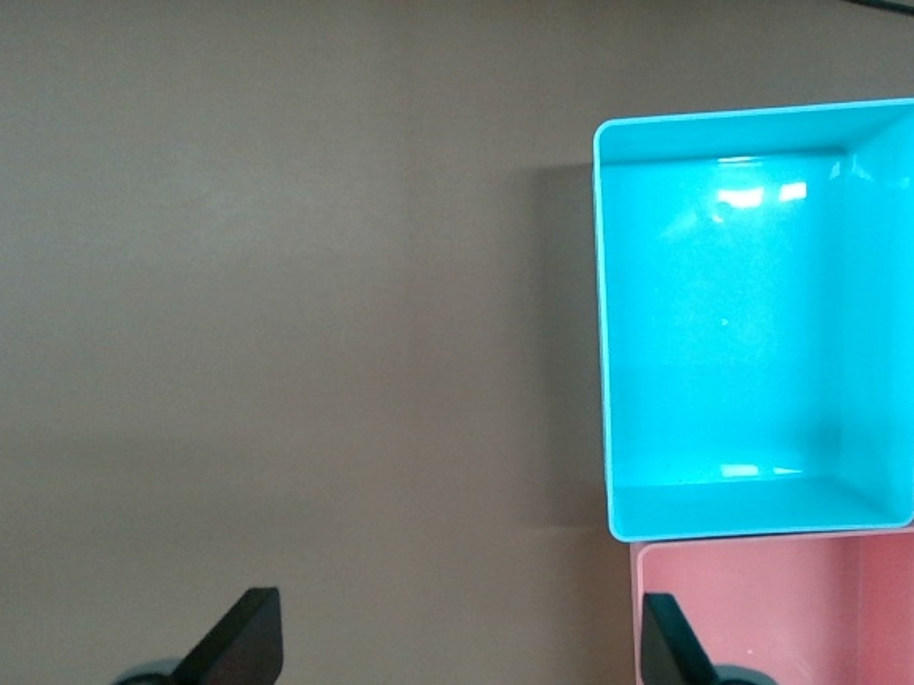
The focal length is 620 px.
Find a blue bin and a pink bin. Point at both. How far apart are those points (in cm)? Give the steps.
Blue bin: pixel (762, 233), depth ≈ 54.6 cm
Pink bin: pixel (832, 614), depth ≈ 59.6 cm
Difference across the image ≈ 37.2 cm
Depth difference = 59.6 − 54.6 = 5.0 cm
Total distance = √(difference across the image² + depth difference²) = √(37.2² + 5.0²) = 37.5 cm
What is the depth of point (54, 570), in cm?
61.9
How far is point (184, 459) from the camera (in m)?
0.60
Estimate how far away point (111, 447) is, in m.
0.60
